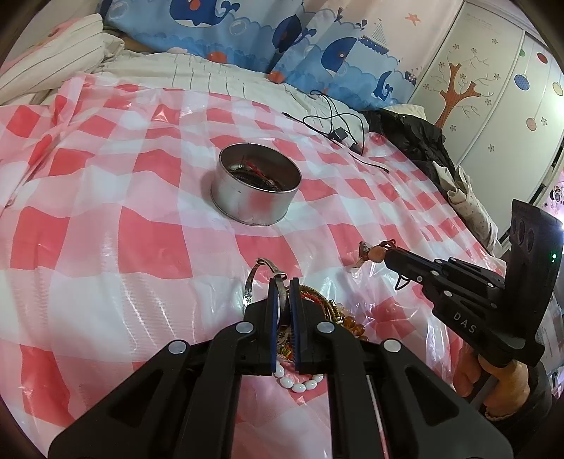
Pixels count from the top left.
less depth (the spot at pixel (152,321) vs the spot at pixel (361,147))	the spot at pixel (152,321)
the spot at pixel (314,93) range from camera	797 millimeters
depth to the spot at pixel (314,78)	757 millimeters
